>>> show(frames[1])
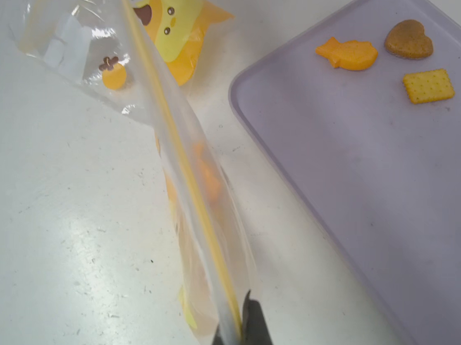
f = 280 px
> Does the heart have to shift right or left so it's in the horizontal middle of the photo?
left
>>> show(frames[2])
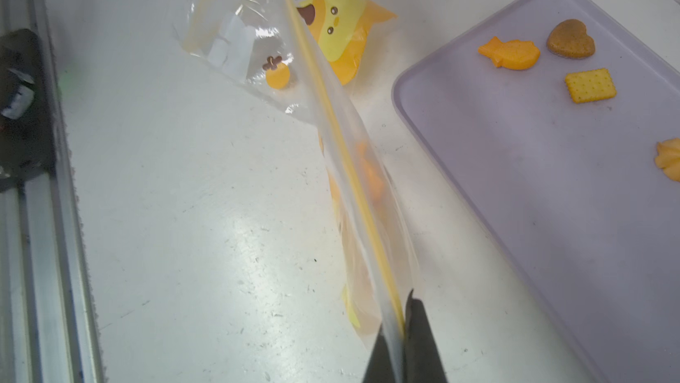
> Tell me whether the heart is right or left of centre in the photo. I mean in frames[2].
right
